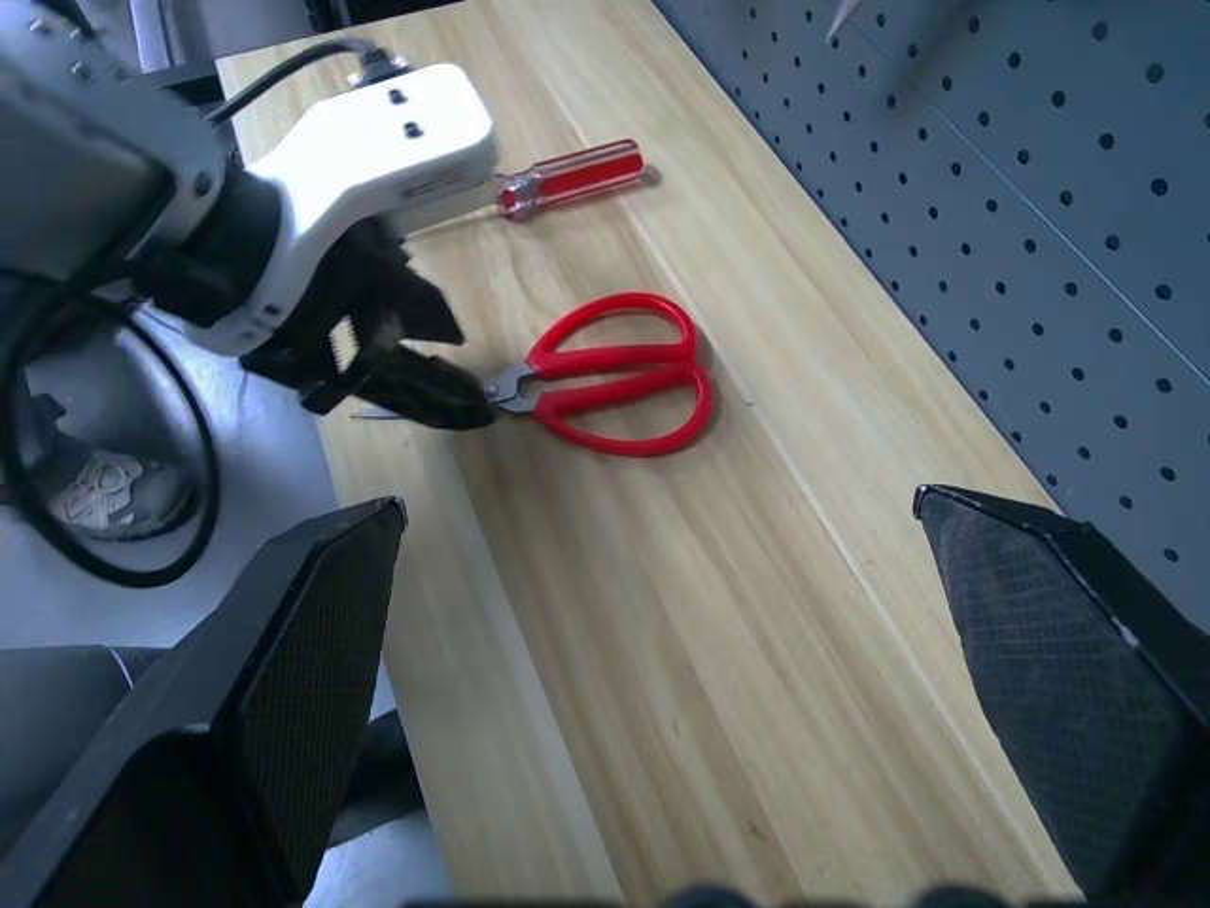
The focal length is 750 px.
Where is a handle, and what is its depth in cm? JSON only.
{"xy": [556, 405], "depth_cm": 34.0}
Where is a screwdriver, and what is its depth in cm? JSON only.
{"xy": [590, 171], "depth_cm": 40.7}
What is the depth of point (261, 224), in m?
0.220
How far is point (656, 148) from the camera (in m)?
0.438
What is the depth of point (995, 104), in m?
0.280
